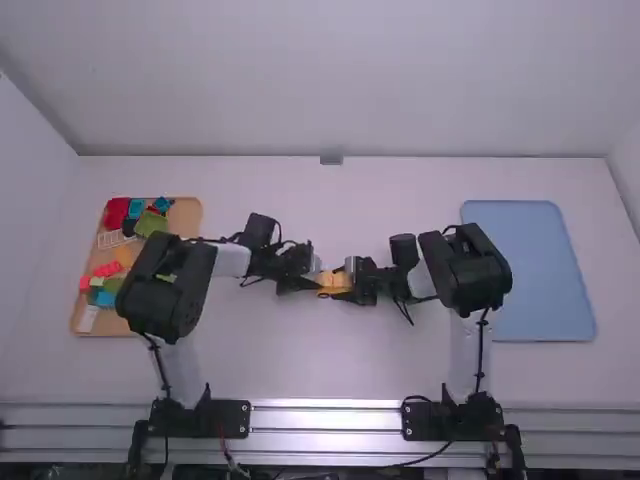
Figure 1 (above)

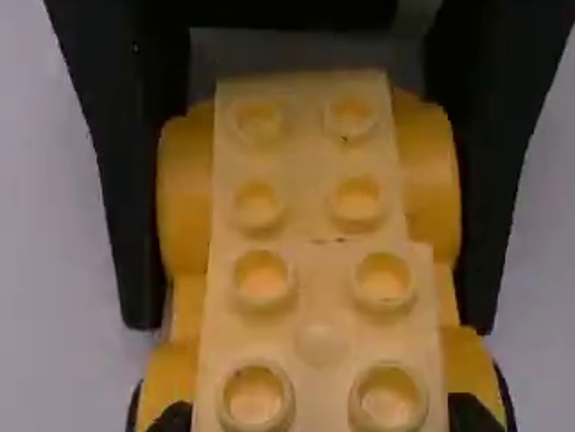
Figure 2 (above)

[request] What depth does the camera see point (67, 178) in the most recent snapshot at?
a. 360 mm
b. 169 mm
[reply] b
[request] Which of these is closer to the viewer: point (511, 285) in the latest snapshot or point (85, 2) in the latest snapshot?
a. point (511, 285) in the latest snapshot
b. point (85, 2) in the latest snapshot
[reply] b
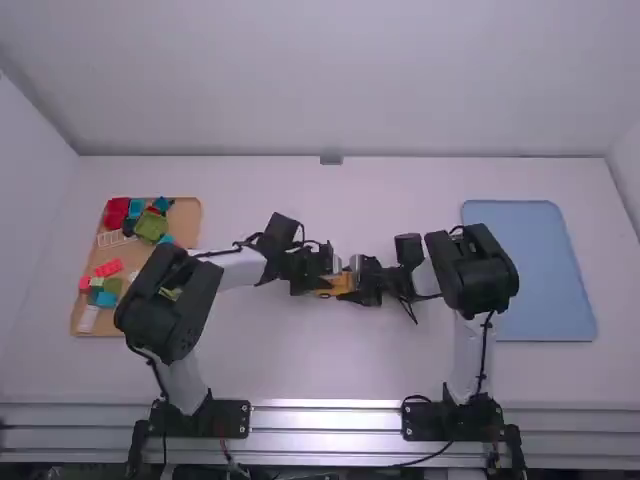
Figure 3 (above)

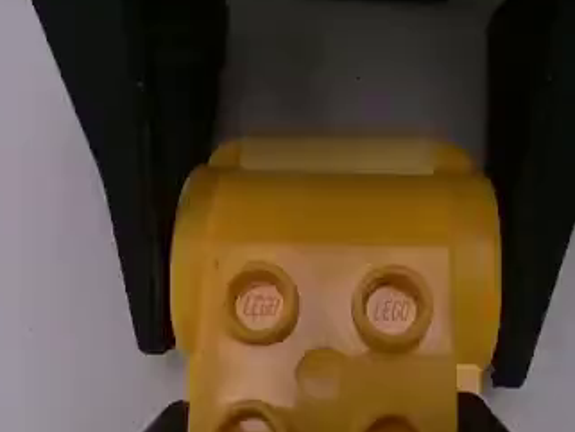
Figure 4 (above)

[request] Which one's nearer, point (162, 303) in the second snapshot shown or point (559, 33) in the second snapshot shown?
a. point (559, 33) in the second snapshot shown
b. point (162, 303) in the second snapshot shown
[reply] a
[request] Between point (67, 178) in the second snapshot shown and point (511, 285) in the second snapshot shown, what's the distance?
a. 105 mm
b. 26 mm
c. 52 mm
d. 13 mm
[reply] a
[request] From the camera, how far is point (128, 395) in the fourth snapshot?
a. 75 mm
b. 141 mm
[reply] b
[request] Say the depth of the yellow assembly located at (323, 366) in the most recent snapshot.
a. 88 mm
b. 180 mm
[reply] a
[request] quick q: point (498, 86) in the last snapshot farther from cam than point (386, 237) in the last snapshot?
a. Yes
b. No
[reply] a
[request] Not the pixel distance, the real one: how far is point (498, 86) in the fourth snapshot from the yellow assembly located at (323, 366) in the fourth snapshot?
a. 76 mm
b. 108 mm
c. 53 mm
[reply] a
